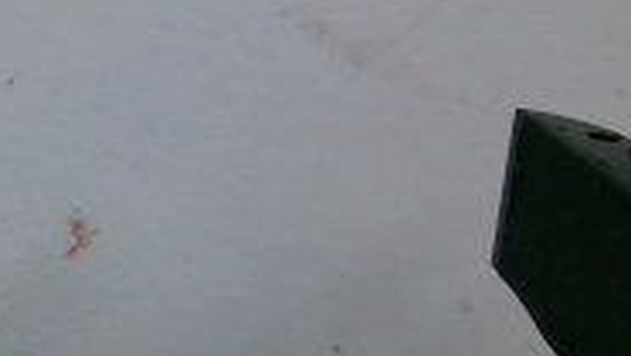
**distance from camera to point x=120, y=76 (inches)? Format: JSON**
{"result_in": 7.8}

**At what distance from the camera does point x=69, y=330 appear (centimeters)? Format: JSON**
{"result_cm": 15.5}

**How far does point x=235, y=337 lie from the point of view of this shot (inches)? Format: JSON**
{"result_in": 6.3}

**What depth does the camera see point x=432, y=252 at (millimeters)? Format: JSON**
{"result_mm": 179}

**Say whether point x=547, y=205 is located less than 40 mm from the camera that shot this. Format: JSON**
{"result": false}

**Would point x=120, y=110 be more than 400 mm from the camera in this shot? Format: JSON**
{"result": false}

